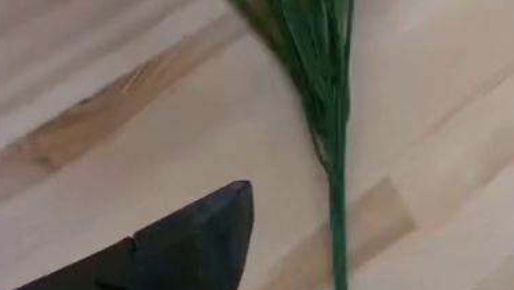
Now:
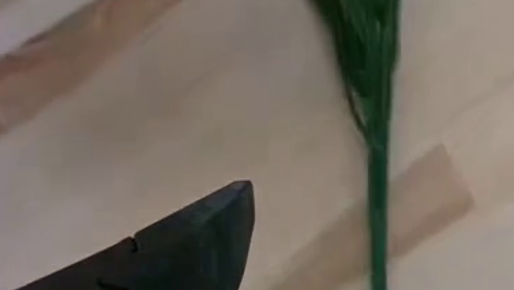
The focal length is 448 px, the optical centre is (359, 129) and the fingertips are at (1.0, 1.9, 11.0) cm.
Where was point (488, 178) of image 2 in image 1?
[427, 203]
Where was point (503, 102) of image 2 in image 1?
[435, 142]
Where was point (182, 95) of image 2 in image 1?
[189, 142]
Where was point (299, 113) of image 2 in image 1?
[277, 155]
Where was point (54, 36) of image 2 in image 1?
[99, 98]
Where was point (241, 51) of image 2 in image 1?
[234, 109]
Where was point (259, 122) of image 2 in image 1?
[246, 162]
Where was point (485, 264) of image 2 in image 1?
[429, 275]
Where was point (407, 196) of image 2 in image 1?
[362, 218]
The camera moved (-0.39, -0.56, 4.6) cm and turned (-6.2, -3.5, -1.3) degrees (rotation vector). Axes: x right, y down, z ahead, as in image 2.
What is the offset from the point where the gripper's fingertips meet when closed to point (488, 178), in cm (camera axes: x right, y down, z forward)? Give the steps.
Same point in image 1: (427, 203)
Lens distortion: small
With the camera's turn undone = (427, 203) rotated by (6.2, 3.5, 1.3) degrees = (453, 156)
Shift in x = 453 - 488 = -35 px
Pixels from centre = 453 - 359 = 94 px
Depth = (focal length · move right - pixels from centre · move ahead) / shift = (448 · (-0.39) - 94 · 4.6) / (-35) = (-174.72 - 432.4) / (-35) = -607.12 / (-35) = 17.3 cm
Right of the camera = (x - centre x) · depth / focal length = (488 - 359) · 17.3 / 448 = 5.0 cm
Down from the camera = (y - centre y) · depth / focal length = (178 - 129) · 17.3 / 448 = 1.9 cm
Offset = (right, down, depth) - fingertips = (5.0, 1.9, 17.3) - (1.0, 1.9, 11.0) = (4.0, 0.0, 6.3) cm
Between the fingers? no
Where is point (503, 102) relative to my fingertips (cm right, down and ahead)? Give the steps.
Same point in image 1: (435, 142)
Lens distortion: small
With the camera's turn undone = (435, 142) rotated by (6.2, 3.5, 1.3) degrees = (464, 95)
Shift in x = 464 - 503 = -39 px
Pixels from centre = 464 - 359 = 105 px
Depth = (focal length · move right - pixels from centre · move ahead) / shift = (448 · (-0.39) - 105 · 4.6) / (-39) = (-174.72 - 483) / (-39) = -657.72 / (-39) = 16.9 cm
Right of the camera = (x - centre x) · depth / focal length = (503 - 359) · 16.9 / 448 = 5.4 cm
Down from the camera = (y - centre y) · depth / focal length = (102 - 129) · 16.9 / 448 = -1.0 cm
Offset = (right, down, depth) - fingertips = (5.4, -1.0, 16.9) - (1.0, 1.9, 11.0) = (4.4, -2.9, 5.9) cm
Between the fingers? no
